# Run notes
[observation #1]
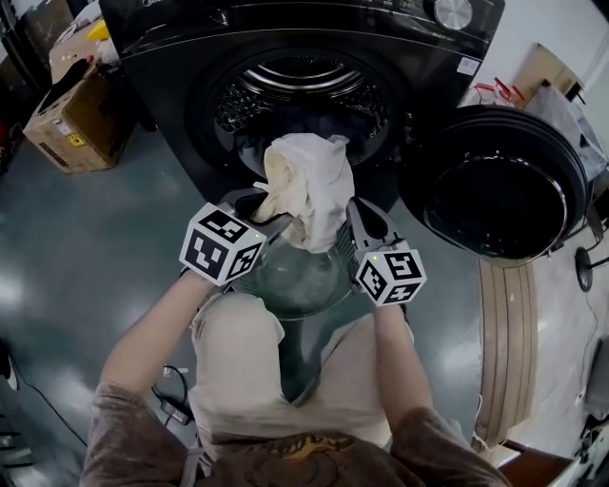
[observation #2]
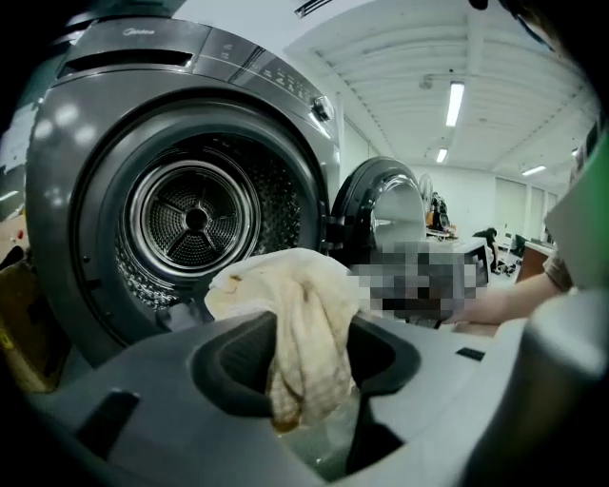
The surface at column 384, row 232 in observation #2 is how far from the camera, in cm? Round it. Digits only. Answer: 36
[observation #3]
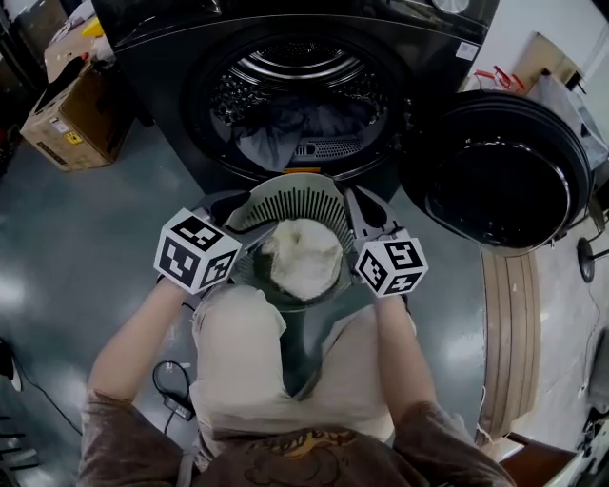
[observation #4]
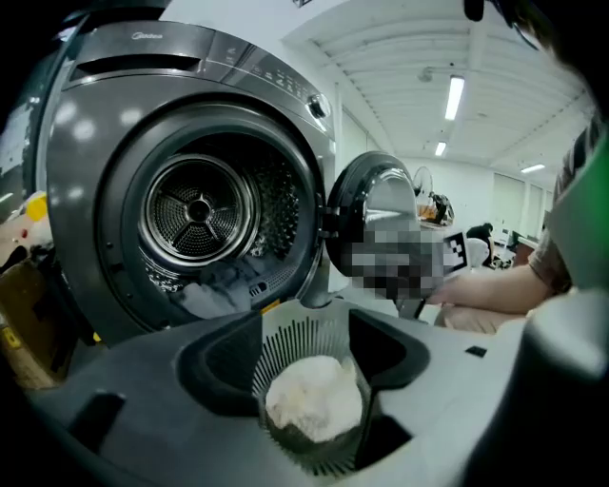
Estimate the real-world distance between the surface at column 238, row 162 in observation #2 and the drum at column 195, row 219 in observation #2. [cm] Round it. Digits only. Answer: 30
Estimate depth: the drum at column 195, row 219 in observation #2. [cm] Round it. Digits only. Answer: 51
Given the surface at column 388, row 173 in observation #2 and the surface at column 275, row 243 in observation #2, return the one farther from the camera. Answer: surface at column 275, row 243 in observation #2
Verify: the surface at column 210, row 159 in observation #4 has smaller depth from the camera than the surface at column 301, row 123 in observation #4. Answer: No
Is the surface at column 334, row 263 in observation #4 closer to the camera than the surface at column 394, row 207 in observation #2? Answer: No
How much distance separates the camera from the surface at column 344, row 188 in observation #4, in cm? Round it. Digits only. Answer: 37
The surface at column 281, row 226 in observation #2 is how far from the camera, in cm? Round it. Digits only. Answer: 61
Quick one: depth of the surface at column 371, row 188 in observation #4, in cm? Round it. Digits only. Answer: 37
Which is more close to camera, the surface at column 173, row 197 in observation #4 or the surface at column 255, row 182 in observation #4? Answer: surface at column 173, row 197 in observation #4
